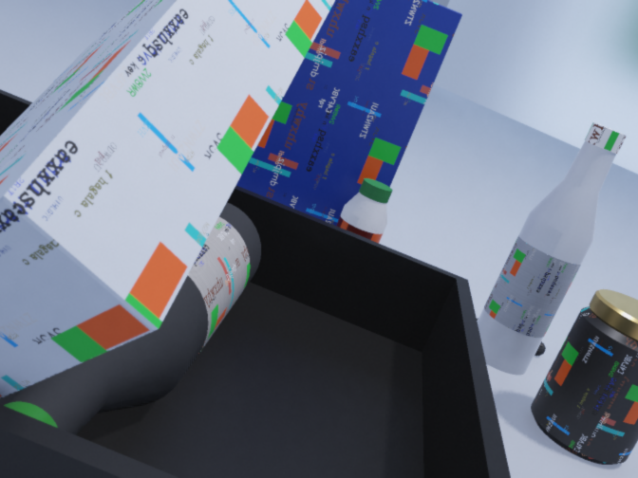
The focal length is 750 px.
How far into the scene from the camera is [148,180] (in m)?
0.23

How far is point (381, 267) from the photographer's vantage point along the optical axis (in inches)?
24.44

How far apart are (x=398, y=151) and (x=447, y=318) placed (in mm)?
220

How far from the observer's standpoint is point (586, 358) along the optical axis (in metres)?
0.55

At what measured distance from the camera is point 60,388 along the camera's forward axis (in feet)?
1.02

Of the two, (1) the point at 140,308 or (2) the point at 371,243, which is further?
(2) the point at 371,243

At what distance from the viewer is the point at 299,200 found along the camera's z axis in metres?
0.76

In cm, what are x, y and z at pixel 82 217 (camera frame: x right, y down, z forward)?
(-6.5, -0.6, 20.5)

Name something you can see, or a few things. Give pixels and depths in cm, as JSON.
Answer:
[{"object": "jar", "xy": [609, 377], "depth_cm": 54.3}, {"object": "bottle", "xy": [546, 258], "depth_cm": 64.1}]

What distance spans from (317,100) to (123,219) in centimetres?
52.9

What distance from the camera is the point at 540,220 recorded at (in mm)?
644

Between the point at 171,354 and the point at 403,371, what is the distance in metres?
0.26

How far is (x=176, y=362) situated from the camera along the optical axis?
1.252 ft

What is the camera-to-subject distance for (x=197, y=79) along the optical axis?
262 mm

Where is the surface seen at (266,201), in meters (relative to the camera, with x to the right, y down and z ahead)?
(-0.044, -0.031, 0.619)

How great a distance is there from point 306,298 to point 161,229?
1.364 ft

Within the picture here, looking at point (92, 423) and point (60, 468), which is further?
point (92, 423)

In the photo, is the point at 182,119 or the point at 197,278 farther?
the point at 197,278
